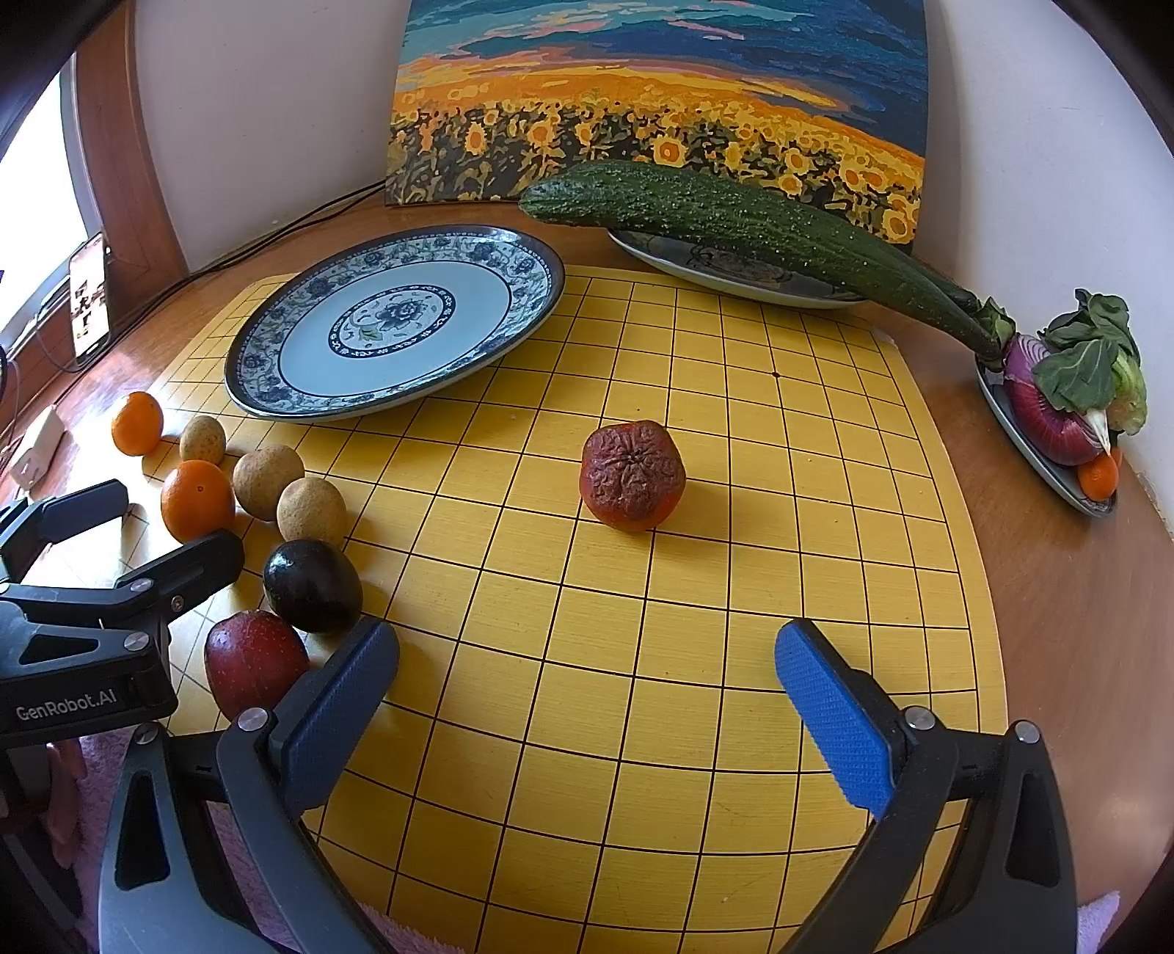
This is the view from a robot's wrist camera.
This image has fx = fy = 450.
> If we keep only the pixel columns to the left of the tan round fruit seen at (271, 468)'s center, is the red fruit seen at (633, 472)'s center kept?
No.
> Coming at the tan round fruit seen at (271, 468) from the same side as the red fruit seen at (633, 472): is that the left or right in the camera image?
Right.
